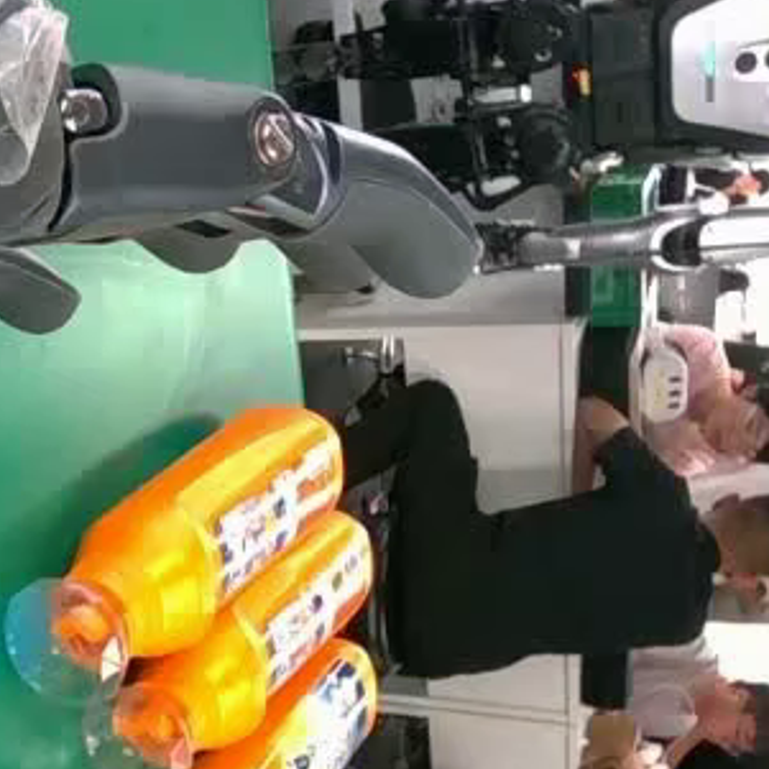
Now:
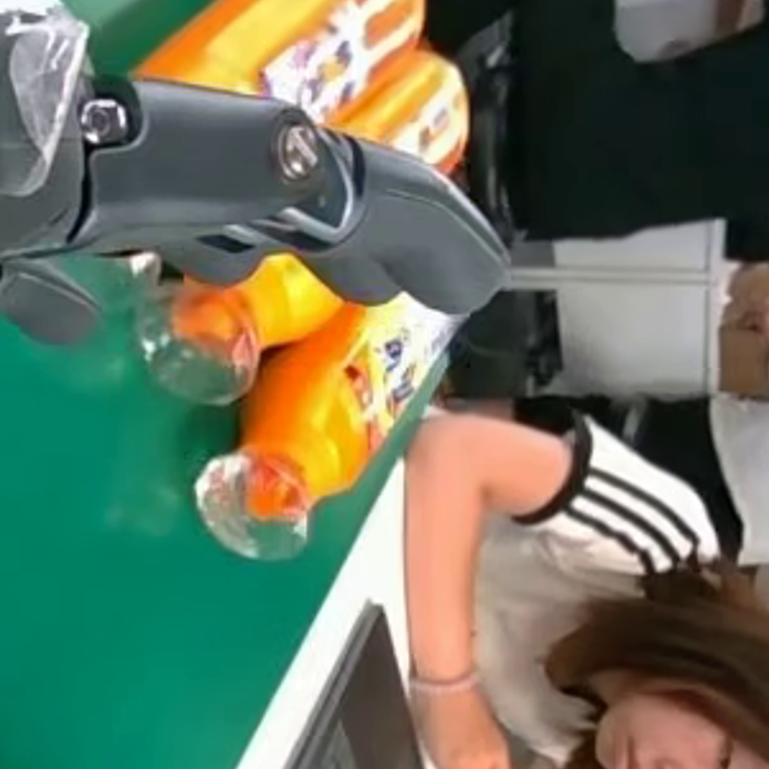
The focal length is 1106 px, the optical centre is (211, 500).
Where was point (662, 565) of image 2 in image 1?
out of view
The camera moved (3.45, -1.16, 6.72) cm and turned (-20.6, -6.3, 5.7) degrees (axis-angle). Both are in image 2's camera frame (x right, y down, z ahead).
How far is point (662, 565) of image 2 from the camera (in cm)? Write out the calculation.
In image 1: out of view, so can't triangulate
Depth ≈ 92.3 cm
